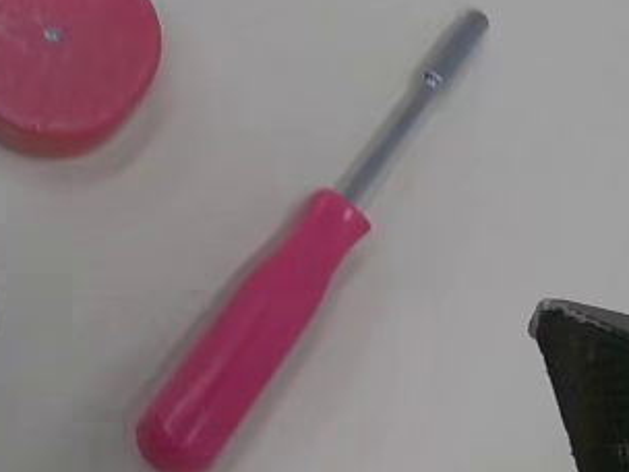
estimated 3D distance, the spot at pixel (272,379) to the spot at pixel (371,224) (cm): 5.1
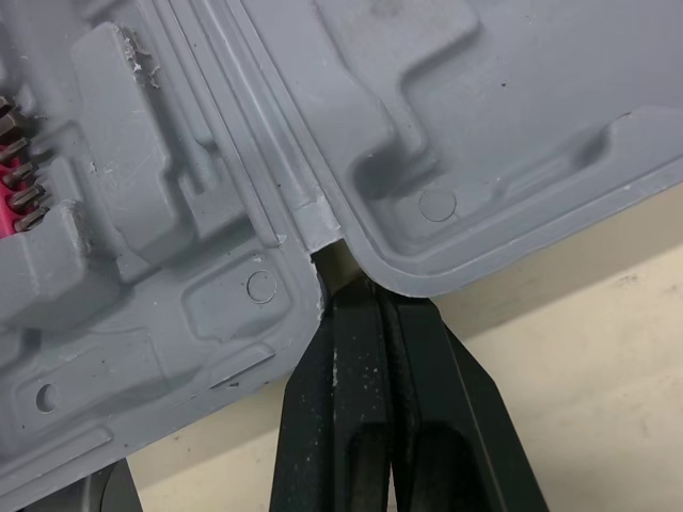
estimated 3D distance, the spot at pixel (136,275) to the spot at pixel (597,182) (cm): 10.6
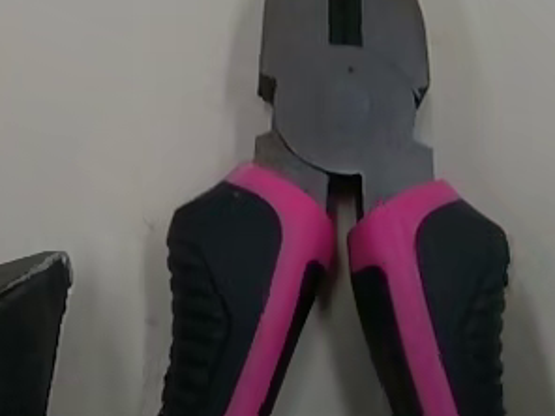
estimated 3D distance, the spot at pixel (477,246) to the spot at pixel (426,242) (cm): 0.7
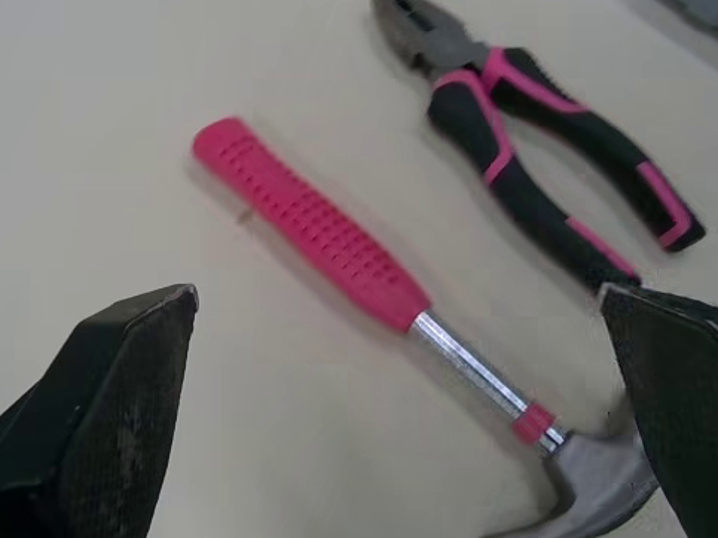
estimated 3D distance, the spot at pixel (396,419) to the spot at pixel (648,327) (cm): 10.6
